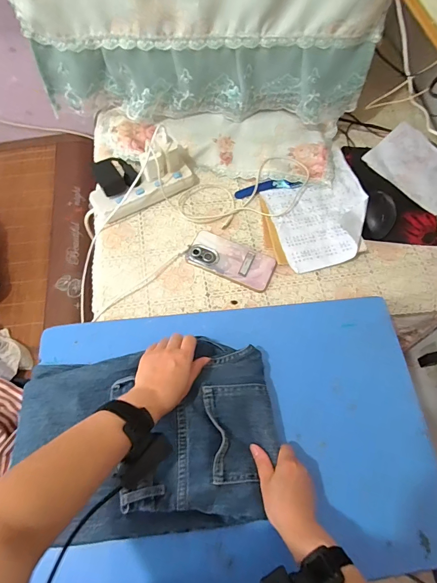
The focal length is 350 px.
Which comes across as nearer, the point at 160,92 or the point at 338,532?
the point at 338,532

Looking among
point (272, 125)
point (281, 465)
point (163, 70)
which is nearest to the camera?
point (281, 465)

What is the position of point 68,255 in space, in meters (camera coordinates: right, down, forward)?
(-0.447, -0.106, 1.031)

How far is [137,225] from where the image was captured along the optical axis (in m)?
0.698

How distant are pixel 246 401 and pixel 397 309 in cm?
37.6

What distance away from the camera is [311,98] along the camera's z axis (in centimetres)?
69.7

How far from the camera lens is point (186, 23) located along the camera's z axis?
2.002ft

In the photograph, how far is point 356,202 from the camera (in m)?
0.717

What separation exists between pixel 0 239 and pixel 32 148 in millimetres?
376

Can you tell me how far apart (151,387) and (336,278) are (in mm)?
416

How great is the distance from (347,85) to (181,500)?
2.563ft

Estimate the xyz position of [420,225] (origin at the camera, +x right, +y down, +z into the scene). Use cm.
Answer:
(42.5, -13.8, 73.0)

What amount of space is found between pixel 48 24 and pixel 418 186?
2.606 ft

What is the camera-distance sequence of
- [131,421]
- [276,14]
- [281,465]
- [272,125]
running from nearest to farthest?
[131,421] → [281,465] → [276,14] → [272,125]

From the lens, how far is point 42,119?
119.0 centimetres

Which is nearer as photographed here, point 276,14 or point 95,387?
point 95,387

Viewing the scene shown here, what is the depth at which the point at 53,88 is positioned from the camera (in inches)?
28.25

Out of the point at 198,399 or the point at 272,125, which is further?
the point at 272,125

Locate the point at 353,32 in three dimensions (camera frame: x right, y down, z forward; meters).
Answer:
(0.233, -0.446, 0.599)

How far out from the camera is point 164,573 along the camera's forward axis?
455 mm

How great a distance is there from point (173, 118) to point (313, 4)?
33.5cm

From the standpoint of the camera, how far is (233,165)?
75.2 centimetres

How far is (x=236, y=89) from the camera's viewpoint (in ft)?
2.358
